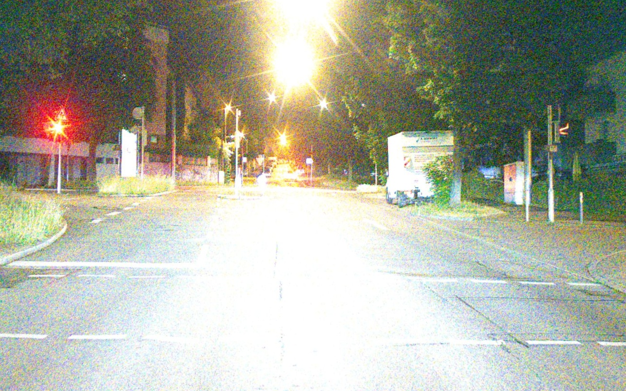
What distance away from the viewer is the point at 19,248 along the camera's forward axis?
44.2 feet

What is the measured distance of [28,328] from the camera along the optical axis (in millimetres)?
7439

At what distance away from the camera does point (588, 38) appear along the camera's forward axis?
2894 centimetres

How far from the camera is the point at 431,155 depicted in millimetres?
31414

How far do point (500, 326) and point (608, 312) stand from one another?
183cm

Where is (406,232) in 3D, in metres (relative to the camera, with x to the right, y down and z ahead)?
(2.37, 0.90, 19.72)

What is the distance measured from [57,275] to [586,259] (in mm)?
9031

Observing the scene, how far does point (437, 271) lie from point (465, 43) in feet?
48.3

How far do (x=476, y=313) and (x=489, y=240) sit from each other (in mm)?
9414

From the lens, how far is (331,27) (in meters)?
44.2

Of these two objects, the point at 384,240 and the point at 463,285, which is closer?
the point at 463,285

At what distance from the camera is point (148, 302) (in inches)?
351

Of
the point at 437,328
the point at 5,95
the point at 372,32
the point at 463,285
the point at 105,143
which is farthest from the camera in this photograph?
the point at 105,143

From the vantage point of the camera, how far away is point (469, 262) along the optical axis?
13665 mm

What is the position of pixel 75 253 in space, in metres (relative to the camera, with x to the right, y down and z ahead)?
(-4.25, 0.99, 13.86)

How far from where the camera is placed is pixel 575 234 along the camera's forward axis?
61.8ft

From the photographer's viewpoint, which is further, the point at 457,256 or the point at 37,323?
the point at 457,256

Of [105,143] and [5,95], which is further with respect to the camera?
[105,143]

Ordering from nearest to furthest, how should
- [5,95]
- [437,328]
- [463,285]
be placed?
[437,328] → [463,285] → [5,95]

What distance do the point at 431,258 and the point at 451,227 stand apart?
8278mm

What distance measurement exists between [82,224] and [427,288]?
481 inches

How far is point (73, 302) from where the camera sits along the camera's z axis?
899cm

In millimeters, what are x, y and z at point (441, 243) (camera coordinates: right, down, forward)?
(2818, 1011, 17138)
